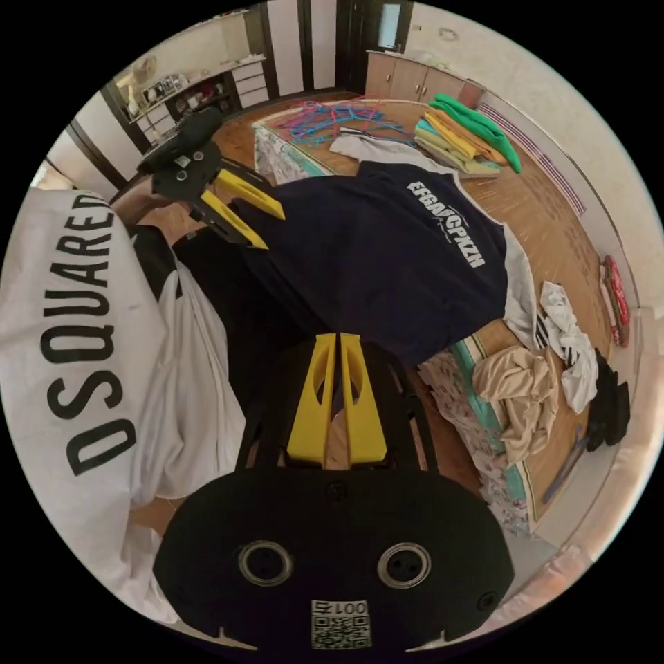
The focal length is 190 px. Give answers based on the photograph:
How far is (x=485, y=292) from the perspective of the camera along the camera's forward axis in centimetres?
34.7

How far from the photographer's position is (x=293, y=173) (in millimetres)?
496

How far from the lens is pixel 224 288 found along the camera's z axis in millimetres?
240

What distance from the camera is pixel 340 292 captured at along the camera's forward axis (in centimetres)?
27.0

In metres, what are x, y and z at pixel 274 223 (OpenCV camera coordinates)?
(-0.091, -0.173, 0.261)

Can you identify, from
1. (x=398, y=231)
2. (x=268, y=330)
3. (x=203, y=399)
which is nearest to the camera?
(x=203, y=399)

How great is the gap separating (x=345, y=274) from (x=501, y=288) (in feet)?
1.28

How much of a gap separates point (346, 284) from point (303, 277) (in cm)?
6.2

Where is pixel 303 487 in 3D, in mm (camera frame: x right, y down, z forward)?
(-9, 42, 44)

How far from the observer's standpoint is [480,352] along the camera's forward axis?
1.137ft

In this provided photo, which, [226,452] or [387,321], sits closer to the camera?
[226,452]

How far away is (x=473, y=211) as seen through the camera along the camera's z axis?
0.38 m

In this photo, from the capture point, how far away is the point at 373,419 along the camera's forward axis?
0.227 feet

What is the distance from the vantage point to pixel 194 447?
0.482ft

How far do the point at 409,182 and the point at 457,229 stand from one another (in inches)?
6.91

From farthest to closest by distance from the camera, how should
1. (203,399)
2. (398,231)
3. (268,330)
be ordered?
(398,231)
(268,330)
(203,399)

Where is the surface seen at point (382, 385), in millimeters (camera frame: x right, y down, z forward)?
(21, 22, 82)

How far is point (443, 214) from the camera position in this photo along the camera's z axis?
1.235 feet

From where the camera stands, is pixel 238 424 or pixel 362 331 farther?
pixel 362 331

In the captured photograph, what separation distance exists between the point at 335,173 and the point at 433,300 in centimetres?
40.1

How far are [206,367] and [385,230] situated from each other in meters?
0.35

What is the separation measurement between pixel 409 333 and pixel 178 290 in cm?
33.2

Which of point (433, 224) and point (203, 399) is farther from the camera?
point (433, 224)
